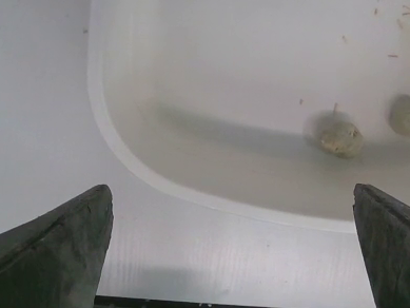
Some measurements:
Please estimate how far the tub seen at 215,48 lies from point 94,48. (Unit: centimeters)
roughly 11.8 centimeters
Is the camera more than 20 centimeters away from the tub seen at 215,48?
yes
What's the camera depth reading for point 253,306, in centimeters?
roughly 36.8 centimeters
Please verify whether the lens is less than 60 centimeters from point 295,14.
yes
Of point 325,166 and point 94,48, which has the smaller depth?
point 94,48
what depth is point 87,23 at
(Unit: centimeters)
roughly 32.0 centimeters
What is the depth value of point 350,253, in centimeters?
roughly 36.3 centimeters
